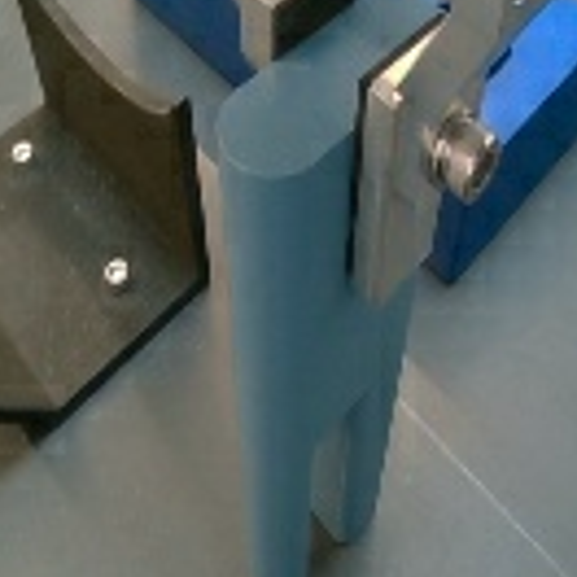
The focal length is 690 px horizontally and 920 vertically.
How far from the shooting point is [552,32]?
29.9 cm

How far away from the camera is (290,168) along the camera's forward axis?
0.387 ft

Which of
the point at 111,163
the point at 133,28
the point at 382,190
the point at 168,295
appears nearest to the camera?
the point at 382,190

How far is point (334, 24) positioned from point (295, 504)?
97mm

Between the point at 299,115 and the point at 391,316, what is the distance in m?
0.06

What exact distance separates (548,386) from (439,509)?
0.06m

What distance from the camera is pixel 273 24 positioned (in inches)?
4.94

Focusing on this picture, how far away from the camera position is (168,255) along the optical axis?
297 millimetres

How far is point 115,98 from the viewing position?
0.27m

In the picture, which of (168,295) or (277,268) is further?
(168,295)

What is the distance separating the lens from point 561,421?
0.866ft

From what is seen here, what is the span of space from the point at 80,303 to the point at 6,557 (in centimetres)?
8.2

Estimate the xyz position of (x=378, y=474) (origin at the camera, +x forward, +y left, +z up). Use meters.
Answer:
(0.228, -0.030, -0.047)

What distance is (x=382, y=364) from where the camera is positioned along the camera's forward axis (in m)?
0.18

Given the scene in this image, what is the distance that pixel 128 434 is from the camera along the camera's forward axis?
10.33 inches

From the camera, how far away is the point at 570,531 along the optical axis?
24.2cm

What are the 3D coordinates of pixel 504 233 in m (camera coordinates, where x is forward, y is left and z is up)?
(0.311, -0.098, 0.018)

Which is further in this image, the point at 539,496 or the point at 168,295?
the point at 168,295

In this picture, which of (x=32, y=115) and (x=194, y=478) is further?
(x=32, y=115)

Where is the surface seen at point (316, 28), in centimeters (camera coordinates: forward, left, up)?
(13.3, -0.5, 3.7)

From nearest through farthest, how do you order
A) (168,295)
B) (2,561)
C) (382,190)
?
(382,190) < (2,561) < (168,295)

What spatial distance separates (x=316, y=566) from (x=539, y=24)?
0.654 feet

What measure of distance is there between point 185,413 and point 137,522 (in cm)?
3.8
